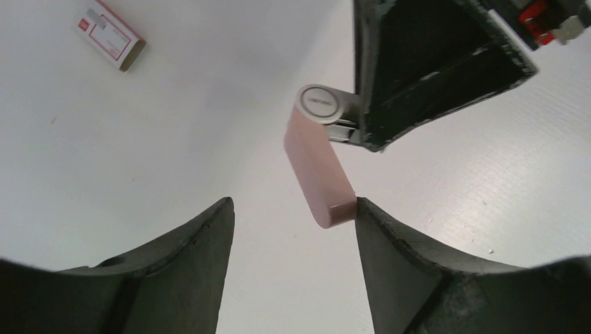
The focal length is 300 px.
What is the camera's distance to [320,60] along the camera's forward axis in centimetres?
28.7

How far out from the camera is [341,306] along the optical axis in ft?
0.99

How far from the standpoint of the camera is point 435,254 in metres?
0.08

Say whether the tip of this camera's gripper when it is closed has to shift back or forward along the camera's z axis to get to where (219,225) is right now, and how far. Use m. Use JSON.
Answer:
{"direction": "back", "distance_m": 0.028}

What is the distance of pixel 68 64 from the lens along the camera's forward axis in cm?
32.3

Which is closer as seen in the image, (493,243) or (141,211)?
(493,243)

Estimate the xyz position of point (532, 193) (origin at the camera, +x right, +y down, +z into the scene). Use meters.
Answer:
(0.212, 0.022, 0.270)

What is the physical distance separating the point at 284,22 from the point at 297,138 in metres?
0.19

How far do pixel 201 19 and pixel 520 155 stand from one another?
0.33m

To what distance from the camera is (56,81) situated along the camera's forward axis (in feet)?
1.07

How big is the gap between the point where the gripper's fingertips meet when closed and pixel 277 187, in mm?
152

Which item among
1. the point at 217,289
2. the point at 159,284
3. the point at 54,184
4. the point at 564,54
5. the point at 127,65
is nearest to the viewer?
the point at 159,284

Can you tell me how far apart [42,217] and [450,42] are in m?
0.43

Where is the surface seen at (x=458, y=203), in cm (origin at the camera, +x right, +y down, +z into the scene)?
(15.0, 3.1, 27.9)

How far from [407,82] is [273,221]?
8.26 inches

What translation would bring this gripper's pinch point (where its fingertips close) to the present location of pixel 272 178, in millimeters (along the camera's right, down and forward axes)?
(-23, -9, 151)

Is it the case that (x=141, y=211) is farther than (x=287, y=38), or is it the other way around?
(x=141, y=211)

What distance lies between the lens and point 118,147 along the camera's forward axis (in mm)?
321

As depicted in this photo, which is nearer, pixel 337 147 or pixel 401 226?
pixel 401 226

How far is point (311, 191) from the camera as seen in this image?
0.486 ft

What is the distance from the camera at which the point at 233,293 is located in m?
0.32

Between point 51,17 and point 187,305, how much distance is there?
390 millimetres

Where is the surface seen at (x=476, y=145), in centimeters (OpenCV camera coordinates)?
(16.3, -2.3, 27.3)

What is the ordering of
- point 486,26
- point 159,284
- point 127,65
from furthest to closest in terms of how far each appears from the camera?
1. point 127,65
2. point 486,26
3. point 159,284

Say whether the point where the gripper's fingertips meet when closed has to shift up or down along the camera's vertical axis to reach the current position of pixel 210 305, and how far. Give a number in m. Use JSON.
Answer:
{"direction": "down", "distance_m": 0.031}

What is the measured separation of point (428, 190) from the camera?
11.08 inches
